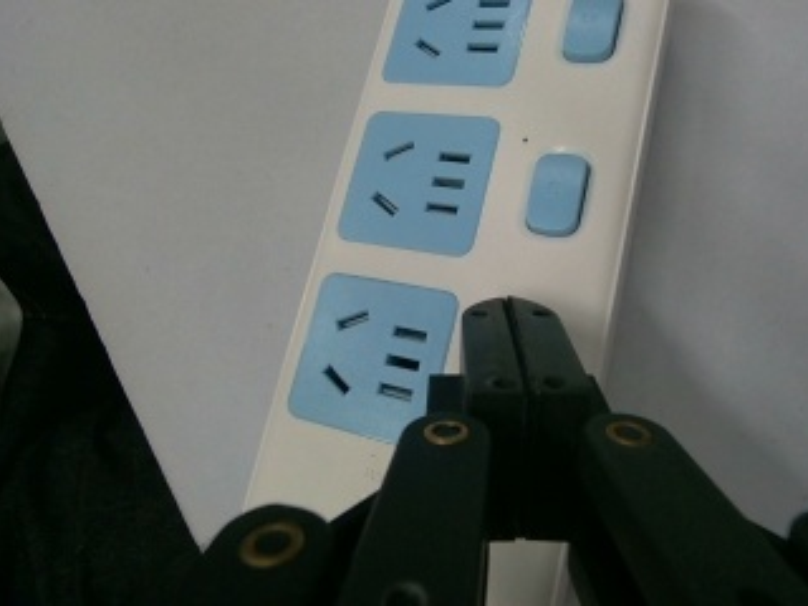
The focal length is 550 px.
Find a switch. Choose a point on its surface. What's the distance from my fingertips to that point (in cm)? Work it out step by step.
Where the fingertips would meet: pixel (492, 334), depth ≈ 11.2 cm
Switch: pixel (561, 170), depth ≈ 11.7 cm
Ahead = object depth − fingertip depth = 11.7 − 11.2 = 0.5 cm
Right of the fingertips ≈ 1.5 cm
Down from the fingertips ≈ -3.5 cm
Total distance = √(ahead² + right² + down²) = √(0.5² + 1.5² + (-3.5)²) = 3.8 cm
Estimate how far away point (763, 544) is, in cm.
5.1
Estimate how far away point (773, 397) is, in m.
0.123
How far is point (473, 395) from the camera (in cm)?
7.3
